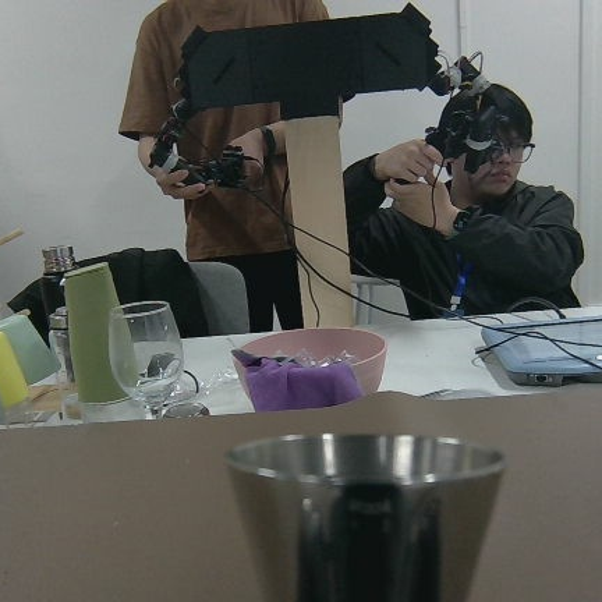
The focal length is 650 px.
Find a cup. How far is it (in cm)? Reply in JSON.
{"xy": [364, 523], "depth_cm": 15.7}
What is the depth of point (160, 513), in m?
0.443
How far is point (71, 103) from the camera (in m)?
2.359
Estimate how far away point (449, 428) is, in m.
0.534
